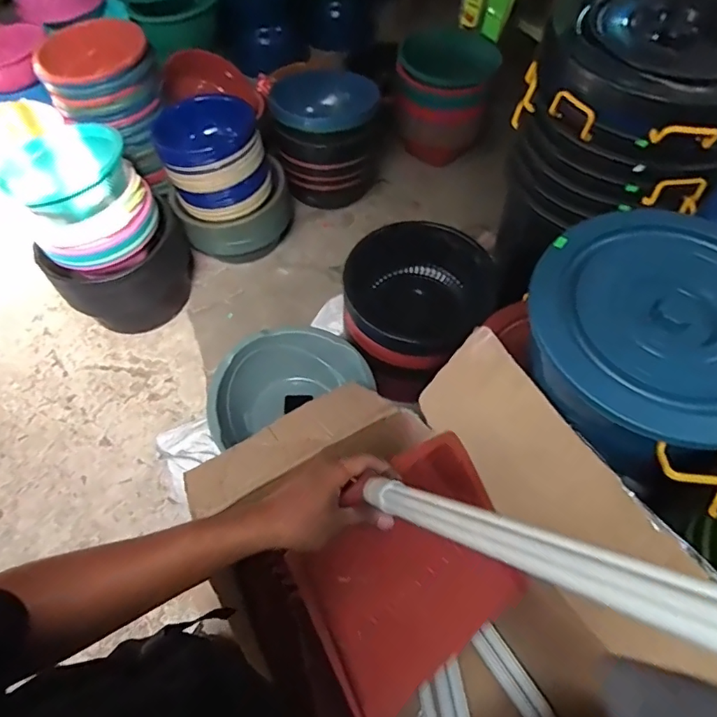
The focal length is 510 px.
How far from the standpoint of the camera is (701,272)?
0.740 meters

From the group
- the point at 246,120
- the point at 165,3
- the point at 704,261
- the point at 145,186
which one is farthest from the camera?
the point at 165,3

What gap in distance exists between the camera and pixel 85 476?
1405 mm

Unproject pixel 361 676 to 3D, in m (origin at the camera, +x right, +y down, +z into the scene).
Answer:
(0.003, 0.352, 0.558)

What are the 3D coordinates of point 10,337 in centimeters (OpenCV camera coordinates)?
(-110.2, -6.4, 158.7)

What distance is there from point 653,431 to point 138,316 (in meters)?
1.427

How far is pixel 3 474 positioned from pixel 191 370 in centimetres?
57.8

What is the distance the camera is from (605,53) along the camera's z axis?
1.027m

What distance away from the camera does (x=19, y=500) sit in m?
1.352

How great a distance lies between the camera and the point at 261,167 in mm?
1587

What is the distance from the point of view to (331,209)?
189.4 centimetres

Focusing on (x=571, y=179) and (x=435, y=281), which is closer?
(x=571, y=179)

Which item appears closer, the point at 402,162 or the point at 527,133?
the point at 527,133

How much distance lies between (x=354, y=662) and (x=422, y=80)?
5.869 ft

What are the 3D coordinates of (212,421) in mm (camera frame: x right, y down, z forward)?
(-342, 146, 1178)

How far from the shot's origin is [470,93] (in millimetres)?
1920

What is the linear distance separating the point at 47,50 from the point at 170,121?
360 mm

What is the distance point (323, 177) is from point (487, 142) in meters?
0.762

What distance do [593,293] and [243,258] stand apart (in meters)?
1.250

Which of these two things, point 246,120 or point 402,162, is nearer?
point 246,120

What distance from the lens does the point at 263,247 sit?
5.730ft

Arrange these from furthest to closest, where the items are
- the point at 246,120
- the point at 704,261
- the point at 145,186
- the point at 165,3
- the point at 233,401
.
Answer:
the point at 165,3 > the point at 246,120 > the point at 145,186 > the point at 233,401 > the point at 704,261

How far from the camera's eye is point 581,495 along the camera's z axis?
729 millimetres
